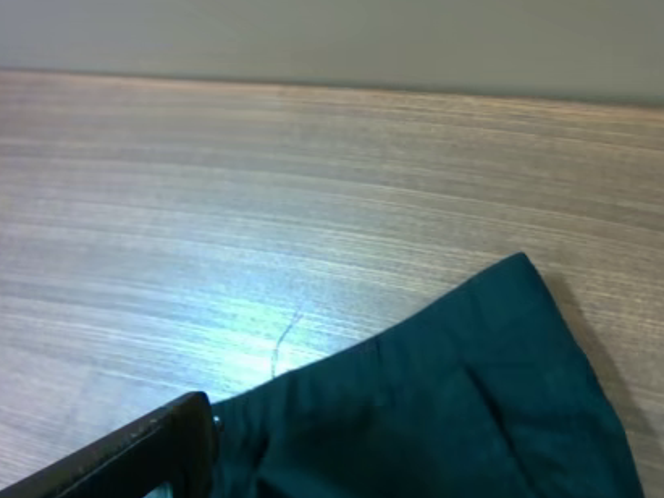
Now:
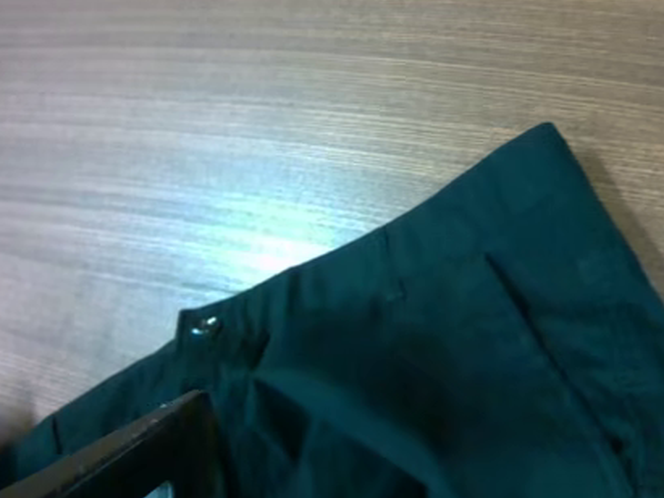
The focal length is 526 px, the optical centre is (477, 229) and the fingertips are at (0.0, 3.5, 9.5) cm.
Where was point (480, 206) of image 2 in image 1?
[463, 321]
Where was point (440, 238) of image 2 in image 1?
[426, 349]
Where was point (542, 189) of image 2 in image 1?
[516, 309]
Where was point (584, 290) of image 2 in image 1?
[549, 400]
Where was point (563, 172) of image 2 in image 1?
[534, 294]
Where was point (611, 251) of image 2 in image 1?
[573, 365]
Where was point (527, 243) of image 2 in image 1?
[502, 356]
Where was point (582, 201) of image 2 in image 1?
[549, 320]
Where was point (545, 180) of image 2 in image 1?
[519, 300]
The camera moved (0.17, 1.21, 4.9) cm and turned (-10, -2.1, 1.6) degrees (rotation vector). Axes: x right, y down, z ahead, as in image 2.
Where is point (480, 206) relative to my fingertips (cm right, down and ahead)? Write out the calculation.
Same point in image 1: (463, 321)
Lens distortion: small
With the camera's turn undone = (463, 321) rotated by (10, 2.1, -1.6) degrees = (484, 228)
Parallax in y = 228 − 206 = 22 px
Pixels from centre = 228 − 229 = -1 px
Depth = (focal length × move down − pixels from centre × move ahead) / parallax = (526 × 1.21 − (-1) × 4.9) / 22 = (636.46 − (-4.9)) / 22 = 641.36 / 22 = 29.2 cm
Right of the camera = (x − centre x) × depth / focal length = (480 − 477) × 29.2 / 526 = 0.2 cm
Down from the camera = (y − centre y) × depth / focal length = (206 − 229) × 29.2 / 526 = -1.3 cm
From the fingertips = (right, down, depth) − fingertips = (0.2, -1.3, 29.2) − (0.0, 3.5, 9.5) = (0.2, -4.8, 19.7) cm
Between the fingers? no
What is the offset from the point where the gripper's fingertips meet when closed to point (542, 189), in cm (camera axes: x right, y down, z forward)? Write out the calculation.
Same point in image 1: (516, 309)
Lens distortion: small
With the camera's turn undone = (516, 309) rotated by (10, 2.1, -1.6) degrees = (536, 215)
Parallax in y = 215 − 189 = 26 px
Pixels from centre = 215 − 229 = -14 px
Depth = (focal length × move down − pixels from centre × move ahead) / parallax = (526 × 1.21 − (-14) × 4.9) / 26 = (636.46 − (-68.6)) / 26 = 705.06 / 26 = 27.1 cm
Right of the camera = (x − centre x) × depth / focal length = (542 − 477) × 27.1 / 526 = 3.3 cm
Down from the camera = (y − centre y) × depth / focal length = (189 − 229) × 27.1 / 526 = -2.1 cm
From the fingertips = (right, down, depth) − fingertips = (3.3, -2.1, 27.1) − (0.0, 3.5, 9.5) = (3.3, -5.6, 17.6) cm
Between the fingers? no
